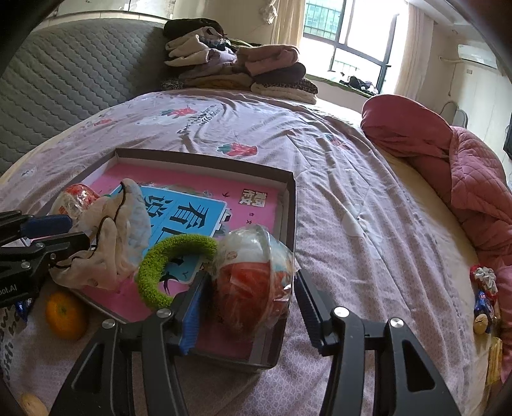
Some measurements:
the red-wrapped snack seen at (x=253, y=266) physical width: 43 millimetres
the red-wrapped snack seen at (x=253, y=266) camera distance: 100 millimetres
